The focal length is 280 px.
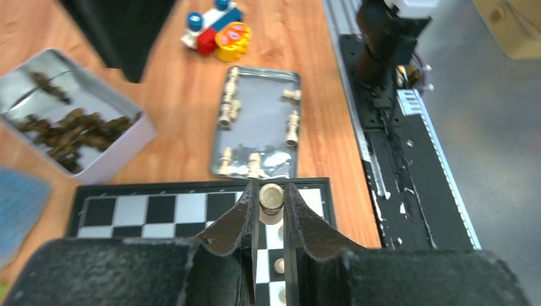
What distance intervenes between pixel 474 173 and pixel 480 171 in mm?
11

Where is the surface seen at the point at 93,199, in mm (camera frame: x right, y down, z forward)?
(-220, 54, 330)

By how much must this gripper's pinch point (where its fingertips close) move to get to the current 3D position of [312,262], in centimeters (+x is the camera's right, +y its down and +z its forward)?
(0.7, 0.0, -10.5)

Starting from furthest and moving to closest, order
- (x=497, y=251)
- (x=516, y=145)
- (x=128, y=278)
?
(x=516, y=145), (x=497, y=251), (x=128, y=278)

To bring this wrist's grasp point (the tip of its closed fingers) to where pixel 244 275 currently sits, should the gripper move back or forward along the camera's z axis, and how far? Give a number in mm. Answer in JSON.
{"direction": "back", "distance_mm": 88}

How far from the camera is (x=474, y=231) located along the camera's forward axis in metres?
0.37

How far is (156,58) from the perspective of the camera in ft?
1.50

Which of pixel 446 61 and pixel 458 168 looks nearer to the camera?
pixel 458 168

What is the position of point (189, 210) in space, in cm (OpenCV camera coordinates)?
(-10.4, 6.6, 33.4)

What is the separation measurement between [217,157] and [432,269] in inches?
14.37

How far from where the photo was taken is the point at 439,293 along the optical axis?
0.101 feet

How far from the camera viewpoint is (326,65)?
1.578ft

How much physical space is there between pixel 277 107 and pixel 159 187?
0.21 metres

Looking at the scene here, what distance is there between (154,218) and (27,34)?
409 mm

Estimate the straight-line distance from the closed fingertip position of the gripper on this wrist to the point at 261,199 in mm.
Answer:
19

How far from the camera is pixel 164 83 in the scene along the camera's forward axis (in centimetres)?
43.7

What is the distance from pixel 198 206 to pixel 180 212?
0.02 metres

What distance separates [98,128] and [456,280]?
0.43 meters

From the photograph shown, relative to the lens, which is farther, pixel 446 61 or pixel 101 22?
pixel 446 61

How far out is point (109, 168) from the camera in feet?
1.14

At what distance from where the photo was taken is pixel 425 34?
535 mm

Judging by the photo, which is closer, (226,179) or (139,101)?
(226,179)

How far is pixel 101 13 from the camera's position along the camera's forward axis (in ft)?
0.53

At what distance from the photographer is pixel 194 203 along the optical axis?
33.7 centimetres

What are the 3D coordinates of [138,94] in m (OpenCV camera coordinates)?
(-0.212, -0.095, 0.424)

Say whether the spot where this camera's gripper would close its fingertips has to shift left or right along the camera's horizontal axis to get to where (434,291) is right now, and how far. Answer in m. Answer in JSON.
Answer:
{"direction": "right", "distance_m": 0.019}

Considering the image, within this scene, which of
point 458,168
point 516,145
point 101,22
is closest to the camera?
point 101,22
